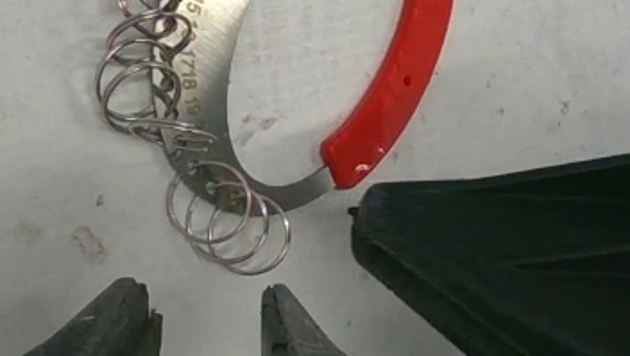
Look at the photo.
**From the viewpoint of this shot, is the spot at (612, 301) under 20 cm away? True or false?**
True

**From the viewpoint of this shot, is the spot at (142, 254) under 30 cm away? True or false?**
True

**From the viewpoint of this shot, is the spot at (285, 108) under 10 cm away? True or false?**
False

